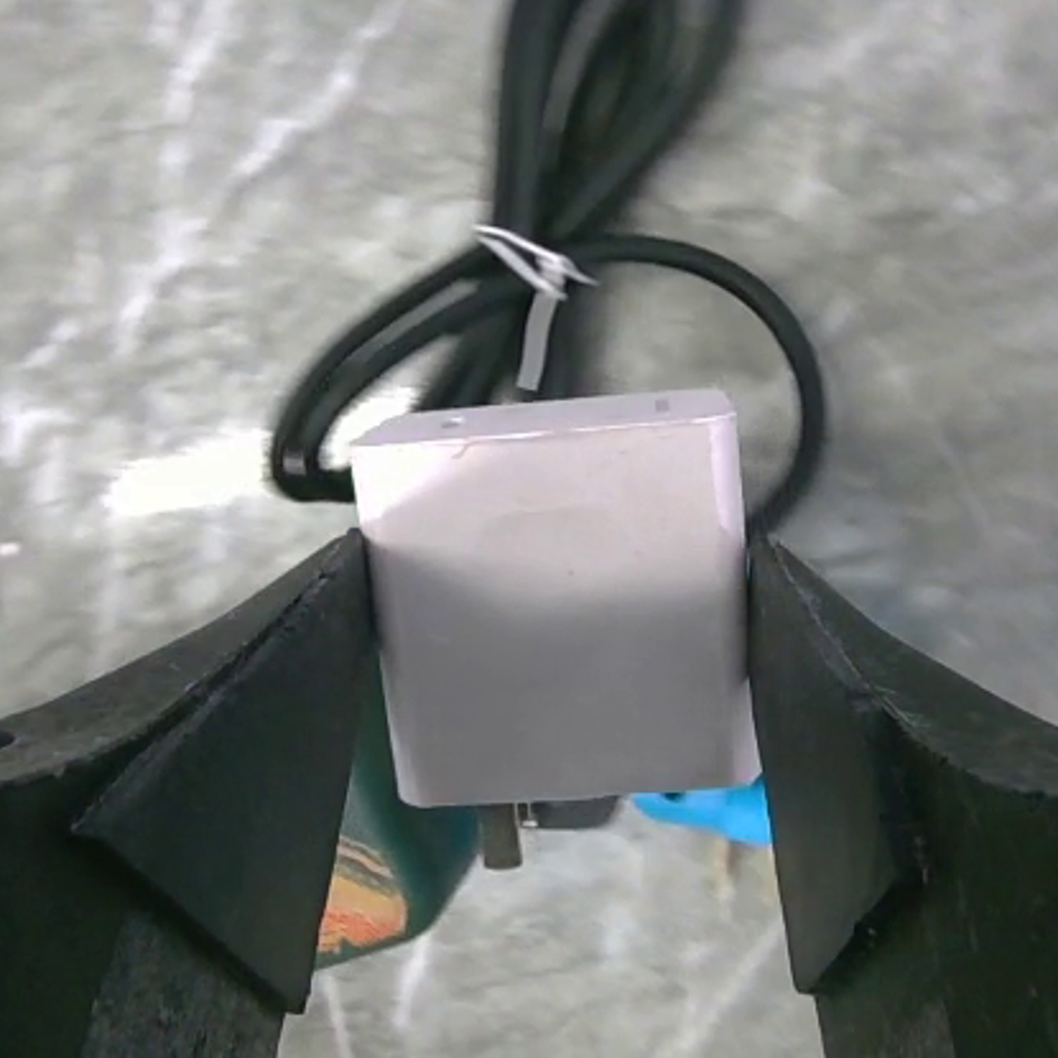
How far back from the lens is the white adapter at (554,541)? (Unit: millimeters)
137
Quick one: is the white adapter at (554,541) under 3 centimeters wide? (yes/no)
no
